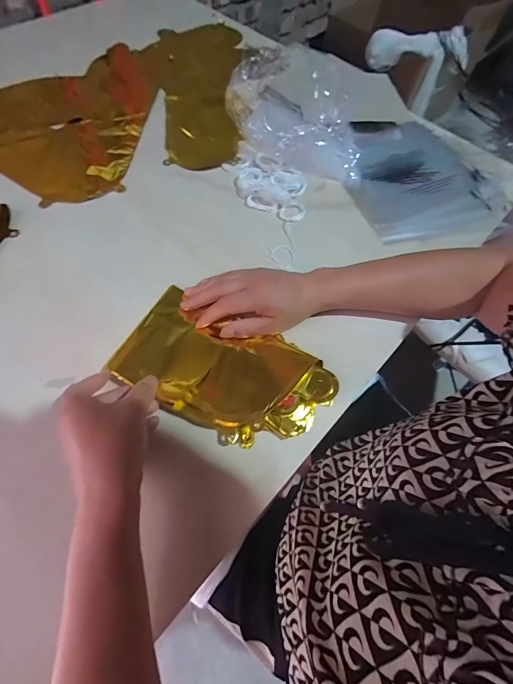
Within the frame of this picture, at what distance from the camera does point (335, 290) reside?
36.8cm

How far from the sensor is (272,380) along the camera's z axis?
352 mm

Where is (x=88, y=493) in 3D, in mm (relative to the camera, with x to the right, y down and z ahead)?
(-112, 99, 215)

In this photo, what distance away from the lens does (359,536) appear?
0.900 ft

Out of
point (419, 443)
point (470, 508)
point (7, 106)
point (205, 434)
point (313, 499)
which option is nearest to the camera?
point (470, 508)

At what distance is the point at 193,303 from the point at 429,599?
31.5 centimetres

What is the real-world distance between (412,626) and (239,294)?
0.29 metres

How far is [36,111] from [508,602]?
0.88m

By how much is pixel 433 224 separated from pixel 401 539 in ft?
1.40

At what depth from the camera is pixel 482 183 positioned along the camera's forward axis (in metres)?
0.54

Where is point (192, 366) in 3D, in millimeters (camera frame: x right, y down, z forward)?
(-72, 25, 351)

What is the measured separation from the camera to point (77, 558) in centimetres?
19.5

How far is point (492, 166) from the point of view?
56.1cm

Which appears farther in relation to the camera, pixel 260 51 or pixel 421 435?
pixel 260 51

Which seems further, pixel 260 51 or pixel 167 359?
pixel 260 51

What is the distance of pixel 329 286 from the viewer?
0.37 metres

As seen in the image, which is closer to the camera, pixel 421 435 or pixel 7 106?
pixel 421 435

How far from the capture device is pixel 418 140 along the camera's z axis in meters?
0.56

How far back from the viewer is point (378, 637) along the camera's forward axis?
0.21 m

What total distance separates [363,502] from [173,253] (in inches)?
14.56

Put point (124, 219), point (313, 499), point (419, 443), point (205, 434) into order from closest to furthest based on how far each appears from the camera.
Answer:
point (419, 443)
point (205, 434)
point (313, 499)
point (124, 219)

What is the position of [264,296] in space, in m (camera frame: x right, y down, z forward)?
(0.008, -0.052, 0.353)

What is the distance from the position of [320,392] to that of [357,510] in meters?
0.11
